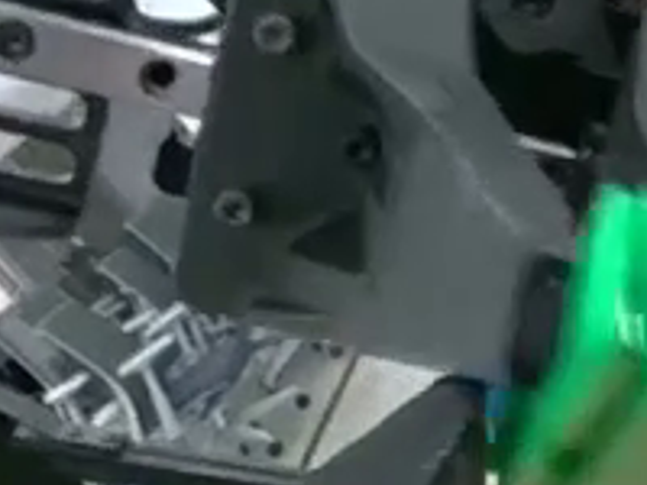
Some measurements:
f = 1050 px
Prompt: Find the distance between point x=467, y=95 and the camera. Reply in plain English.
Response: Along the camera's viewing axis, point x=467, y=95 is 12.8cm out.

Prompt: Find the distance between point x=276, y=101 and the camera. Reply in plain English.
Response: Along the camera's viewing axis, point x=276, y=101 is 14.5cm out.

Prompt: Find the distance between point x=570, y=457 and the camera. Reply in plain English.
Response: Along the camera's viewing axis, point x=570, y=457 is 9.2cm out.

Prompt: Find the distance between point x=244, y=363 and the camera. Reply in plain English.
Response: Along the camera's viewing axis, point x=244, y=363 is 448.5cm out.

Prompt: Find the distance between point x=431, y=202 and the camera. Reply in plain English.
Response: Along the camera's viewing axis, point x=431, y=202 is 12.2cm out.

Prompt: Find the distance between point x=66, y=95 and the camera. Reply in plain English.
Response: Along the camera's viewing axis, point x=66, y=95 is 17.3cm out.

